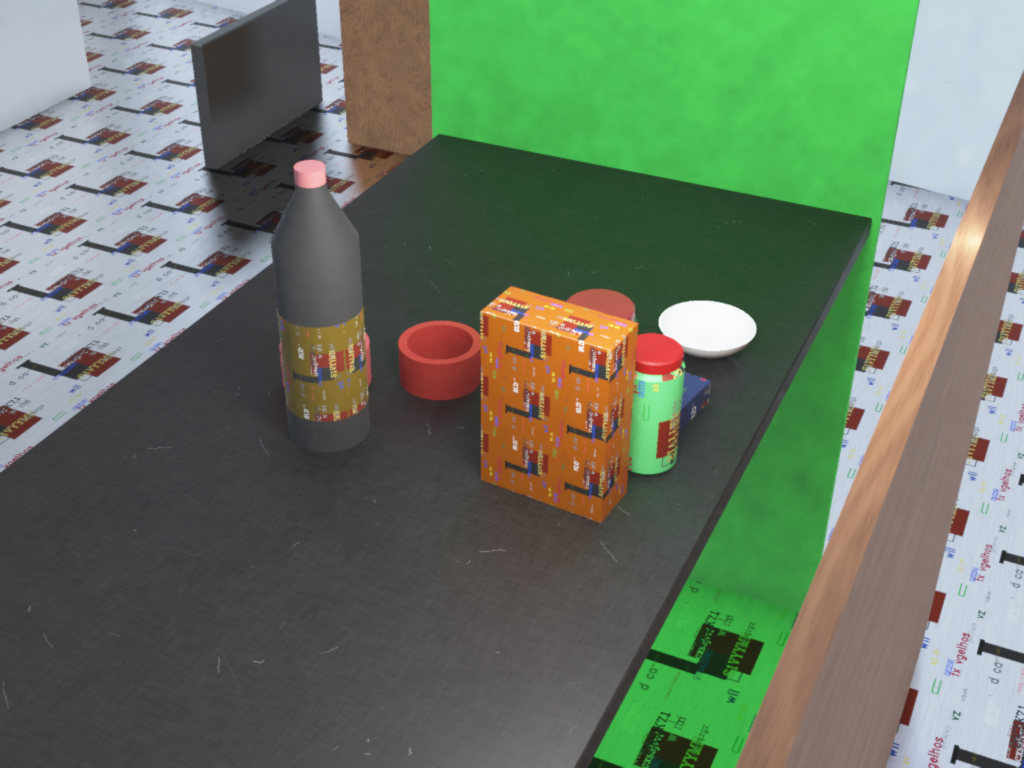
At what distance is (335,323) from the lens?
1371 mm

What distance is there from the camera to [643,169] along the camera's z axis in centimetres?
205.3

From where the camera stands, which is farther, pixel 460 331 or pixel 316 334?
pixel 460 331

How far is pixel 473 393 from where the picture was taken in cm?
155.0

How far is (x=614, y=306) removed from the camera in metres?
1.494

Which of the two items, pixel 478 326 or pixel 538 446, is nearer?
pixel 538 446

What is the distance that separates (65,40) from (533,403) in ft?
11.158

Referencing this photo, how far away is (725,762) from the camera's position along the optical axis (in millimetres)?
2075

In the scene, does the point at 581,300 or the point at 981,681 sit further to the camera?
the point at 981,681

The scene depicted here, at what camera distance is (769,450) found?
221.3cm

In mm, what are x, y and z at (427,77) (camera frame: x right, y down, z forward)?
(-236, -856, 3797)

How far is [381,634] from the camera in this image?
1222 millimetres

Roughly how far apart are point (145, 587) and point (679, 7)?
1116mm

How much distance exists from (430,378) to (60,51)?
3164 mm

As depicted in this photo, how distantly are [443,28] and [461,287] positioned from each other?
0.529 meters

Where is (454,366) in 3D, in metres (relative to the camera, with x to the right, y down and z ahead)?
(-0.064, -0.020, 1.518)

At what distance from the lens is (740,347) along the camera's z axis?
1.591 meters

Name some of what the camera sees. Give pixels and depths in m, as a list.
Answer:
- jar (656, 404): 1.368 m
